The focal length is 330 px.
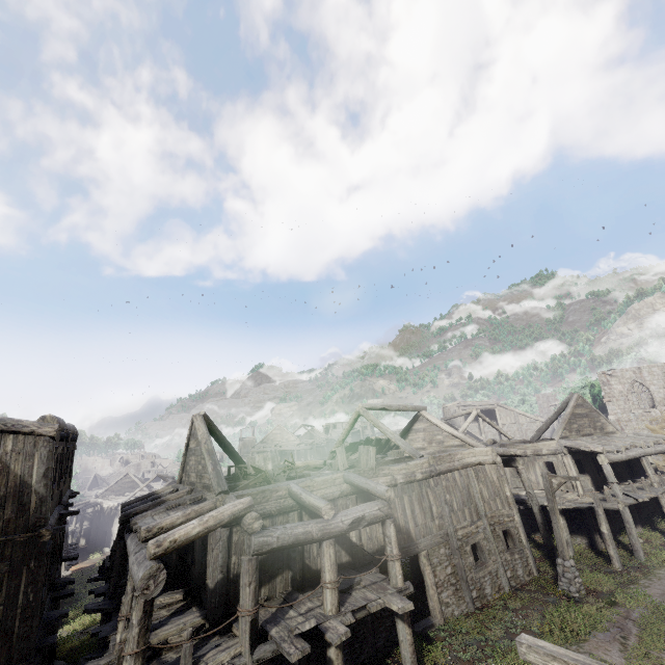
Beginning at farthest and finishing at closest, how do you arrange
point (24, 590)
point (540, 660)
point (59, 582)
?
point (59, 582), point (24, 590), point (540, 660)

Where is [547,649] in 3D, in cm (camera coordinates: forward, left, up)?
(384, -248, -366)

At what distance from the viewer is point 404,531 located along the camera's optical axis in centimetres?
1320

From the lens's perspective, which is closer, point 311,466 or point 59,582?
point 59,582

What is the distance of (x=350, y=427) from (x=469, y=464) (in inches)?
278

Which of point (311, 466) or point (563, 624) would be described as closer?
point (563, 624)

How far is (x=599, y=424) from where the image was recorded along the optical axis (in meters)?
24.4

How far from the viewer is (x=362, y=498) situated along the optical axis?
1279 cm

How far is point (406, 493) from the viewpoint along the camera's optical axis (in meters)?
14.0

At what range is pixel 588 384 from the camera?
43.6 m

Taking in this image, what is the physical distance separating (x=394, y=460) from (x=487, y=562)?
6.13 metres

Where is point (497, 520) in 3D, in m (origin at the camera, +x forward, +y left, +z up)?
(15.99, -7.92, -9.02)

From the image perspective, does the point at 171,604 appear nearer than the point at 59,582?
Yes

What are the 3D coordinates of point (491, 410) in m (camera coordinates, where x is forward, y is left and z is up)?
(46.78, -22.44, -11.04)

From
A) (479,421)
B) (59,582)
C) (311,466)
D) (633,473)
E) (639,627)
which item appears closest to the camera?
(639,627)

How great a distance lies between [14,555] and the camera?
8.30 m

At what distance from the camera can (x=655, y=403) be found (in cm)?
3259

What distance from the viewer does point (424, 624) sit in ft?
40.1

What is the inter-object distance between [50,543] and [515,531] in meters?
18.8

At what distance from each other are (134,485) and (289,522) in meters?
55.6

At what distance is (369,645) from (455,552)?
5069mm

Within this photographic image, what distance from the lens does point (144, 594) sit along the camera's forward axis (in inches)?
271

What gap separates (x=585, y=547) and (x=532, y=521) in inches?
124
